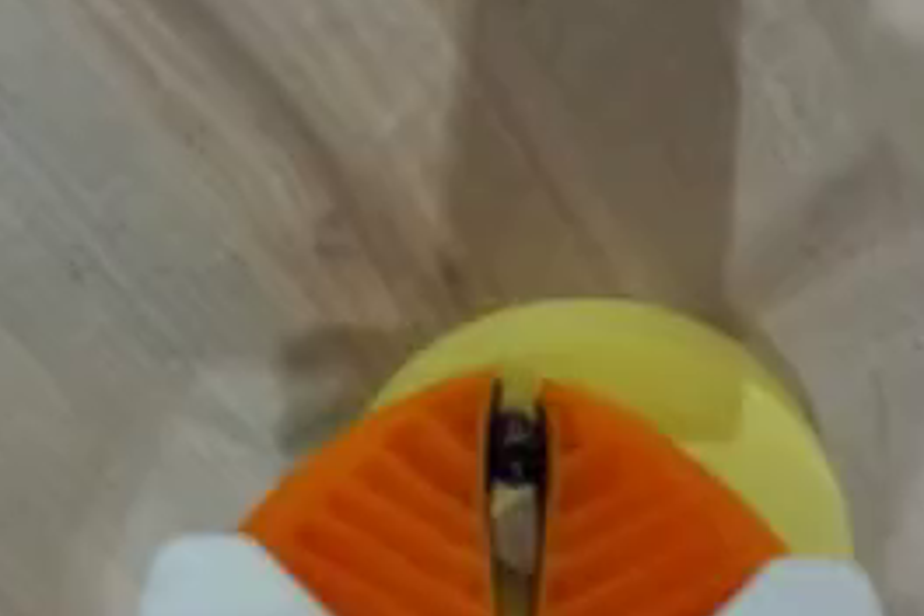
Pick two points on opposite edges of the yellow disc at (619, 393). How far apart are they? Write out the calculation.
Real size ≈ 6.4 cm
Edges: (447, 336), (832, 465)
Size in pixels = sqrt((832 - 447)^2 + (465 - 336)^2) = 406 px
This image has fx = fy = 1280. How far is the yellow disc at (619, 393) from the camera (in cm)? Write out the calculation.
Distance = focal length * real size / size in pixels = 1280 * 6.4 / 406 = 20.2 cm
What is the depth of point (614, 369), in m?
0.201
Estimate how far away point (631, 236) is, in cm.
20.6
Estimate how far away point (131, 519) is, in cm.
23.2
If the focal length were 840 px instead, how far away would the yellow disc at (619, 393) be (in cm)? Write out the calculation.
Distance = focal length * real size / size in pixels = 840 * 6.4 / 406 = 13.2 cm
